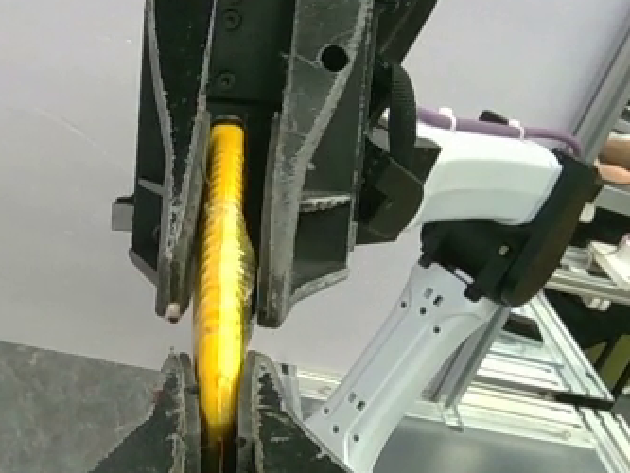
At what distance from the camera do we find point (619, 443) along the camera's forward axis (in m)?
1.057

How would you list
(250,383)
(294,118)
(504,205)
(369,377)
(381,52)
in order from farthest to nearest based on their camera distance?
(369,377), (504,205), (381,52), (294,118), (250,383)

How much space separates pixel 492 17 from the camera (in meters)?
0.775

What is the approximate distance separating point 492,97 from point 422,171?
1.454 feet

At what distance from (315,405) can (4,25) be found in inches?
21.88

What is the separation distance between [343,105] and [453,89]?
0.607 m

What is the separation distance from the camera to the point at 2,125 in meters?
0.757

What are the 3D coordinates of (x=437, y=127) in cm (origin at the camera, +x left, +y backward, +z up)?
(-7.4, -47.0, 6.6)

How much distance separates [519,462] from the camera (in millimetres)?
951

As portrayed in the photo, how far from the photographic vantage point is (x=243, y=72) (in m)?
0.219

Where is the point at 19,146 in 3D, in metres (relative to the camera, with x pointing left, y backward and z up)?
(0.316, -0.770, 0.097)

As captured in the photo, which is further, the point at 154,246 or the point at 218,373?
the point at 154,246

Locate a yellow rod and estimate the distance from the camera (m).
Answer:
(226, 246), 0.155 m

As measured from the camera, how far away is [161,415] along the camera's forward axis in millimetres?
108

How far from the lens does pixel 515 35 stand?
0.787m

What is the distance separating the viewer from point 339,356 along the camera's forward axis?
975mm

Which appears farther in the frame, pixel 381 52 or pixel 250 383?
pixel 381 52

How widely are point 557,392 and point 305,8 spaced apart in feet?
3.335
